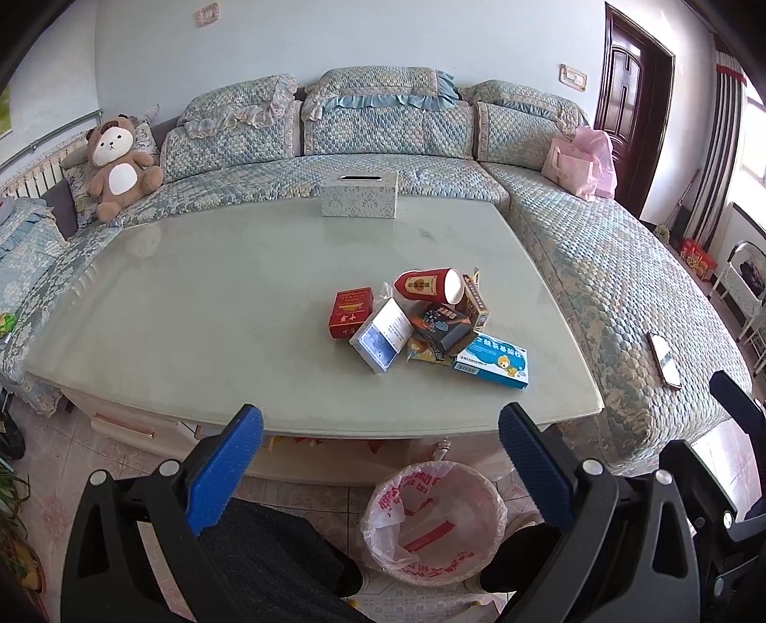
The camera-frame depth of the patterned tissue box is 649 mm.
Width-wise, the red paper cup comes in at 43 mm.
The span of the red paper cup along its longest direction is 102 mm.
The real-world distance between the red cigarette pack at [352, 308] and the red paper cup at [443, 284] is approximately 130 mm.
